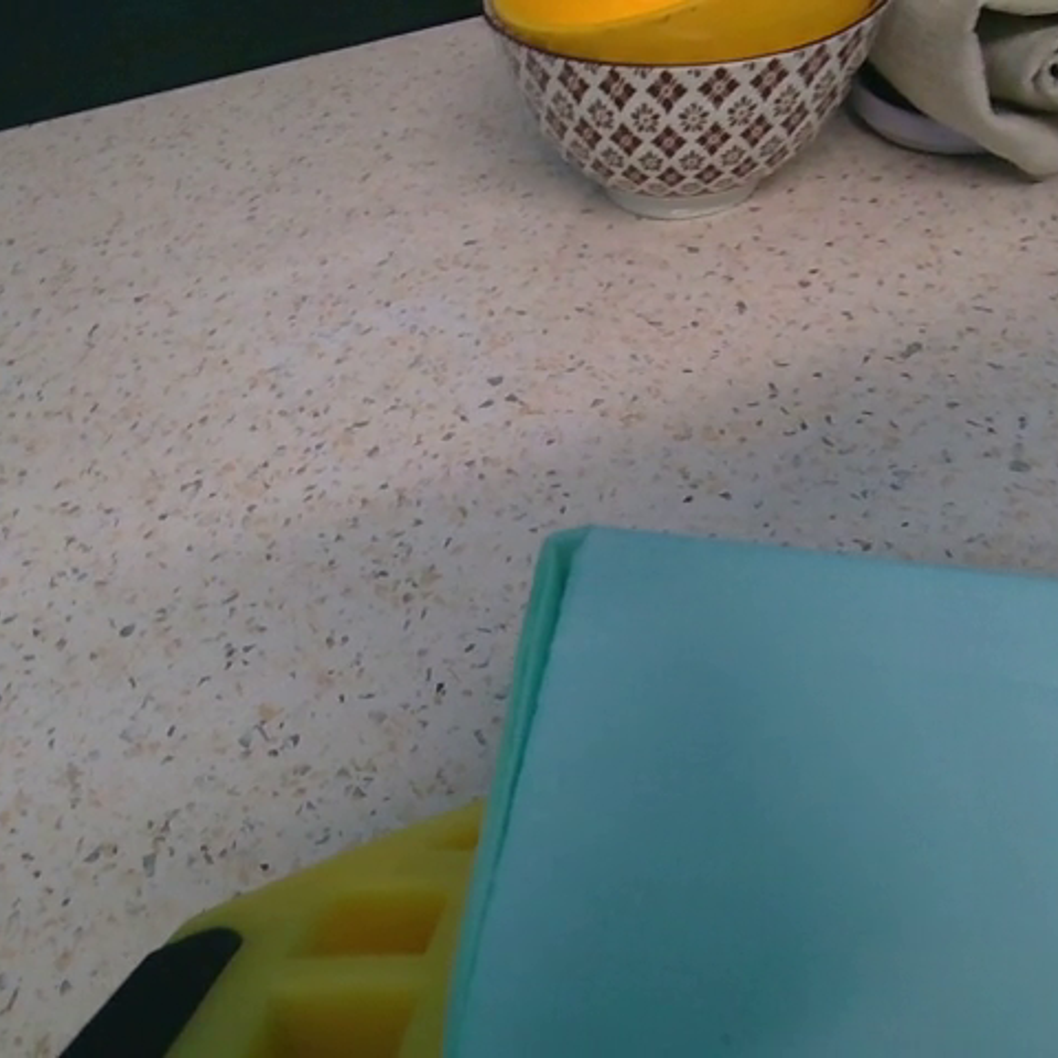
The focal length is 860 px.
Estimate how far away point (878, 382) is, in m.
0.215
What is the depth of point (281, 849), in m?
0.158
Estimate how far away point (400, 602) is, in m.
0.190
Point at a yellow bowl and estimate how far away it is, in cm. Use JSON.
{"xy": [624, 31], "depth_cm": 20.4}
